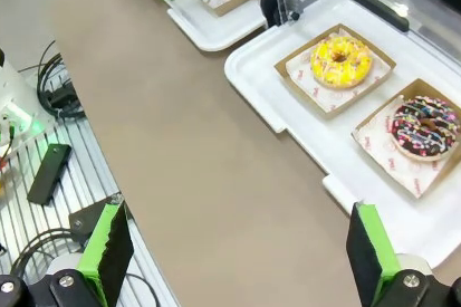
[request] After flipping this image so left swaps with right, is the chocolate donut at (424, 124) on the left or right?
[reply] Left
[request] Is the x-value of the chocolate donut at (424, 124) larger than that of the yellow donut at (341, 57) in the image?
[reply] Yes
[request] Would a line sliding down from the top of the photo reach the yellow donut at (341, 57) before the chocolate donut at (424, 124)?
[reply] Yes
